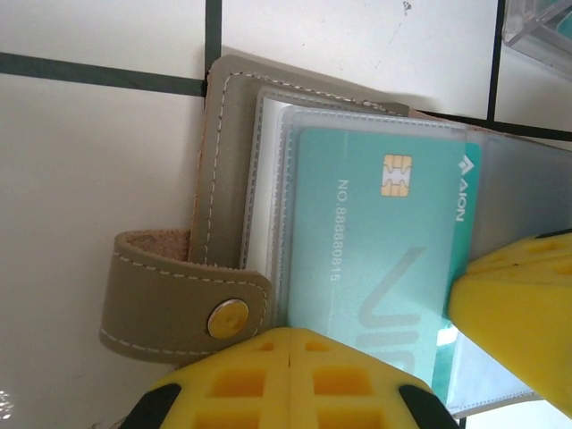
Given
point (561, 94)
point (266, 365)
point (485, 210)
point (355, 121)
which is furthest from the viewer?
point (561, 94)

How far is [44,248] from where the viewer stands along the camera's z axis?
0.075 meters

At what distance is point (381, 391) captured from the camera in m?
0.062

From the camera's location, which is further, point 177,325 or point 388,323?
point 388,323

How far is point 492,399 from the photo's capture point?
0.426ft

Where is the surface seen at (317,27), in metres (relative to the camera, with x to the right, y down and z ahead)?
(0.009, -0.051, 0.094)

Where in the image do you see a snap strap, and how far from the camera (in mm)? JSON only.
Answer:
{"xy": [179, 299], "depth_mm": 72}

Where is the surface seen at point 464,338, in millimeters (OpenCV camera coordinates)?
(60, 40, 116)

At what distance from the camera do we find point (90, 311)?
0.080 m

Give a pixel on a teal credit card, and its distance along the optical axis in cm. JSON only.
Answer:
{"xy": [366, 241], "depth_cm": 9.6}

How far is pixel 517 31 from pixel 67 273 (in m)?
0.155

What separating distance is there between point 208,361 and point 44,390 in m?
0.039

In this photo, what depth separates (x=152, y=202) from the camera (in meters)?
0.082

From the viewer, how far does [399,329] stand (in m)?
0.104

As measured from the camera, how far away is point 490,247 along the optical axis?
119 mm

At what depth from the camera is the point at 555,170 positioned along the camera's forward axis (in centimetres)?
13.2

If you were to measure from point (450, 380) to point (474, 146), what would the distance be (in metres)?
0.077

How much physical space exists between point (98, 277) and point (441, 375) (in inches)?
4.21

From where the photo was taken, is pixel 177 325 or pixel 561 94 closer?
pixel 177 325
